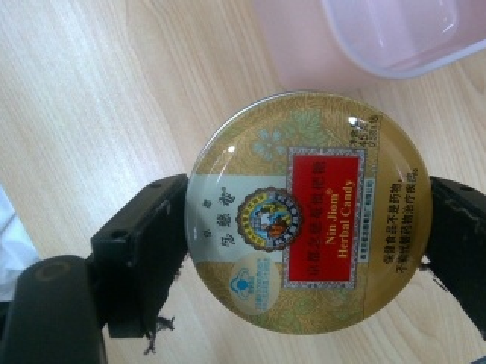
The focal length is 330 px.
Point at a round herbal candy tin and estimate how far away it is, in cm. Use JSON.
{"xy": [309, 208], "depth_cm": 8.4}
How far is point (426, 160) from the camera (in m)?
0.259
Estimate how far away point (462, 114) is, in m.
0.258
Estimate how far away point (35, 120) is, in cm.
21.4
